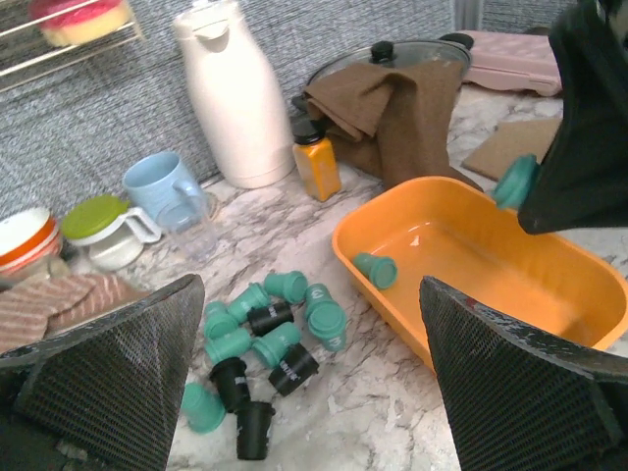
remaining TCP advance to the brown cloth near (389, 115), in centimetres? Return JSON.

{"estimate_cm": 34.2}

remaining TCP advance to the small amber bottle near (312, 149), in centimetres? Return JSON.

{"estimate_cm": 32.3}

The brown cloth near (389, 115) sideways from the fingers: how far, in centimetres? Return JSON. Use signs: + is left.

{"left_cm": -10.1}

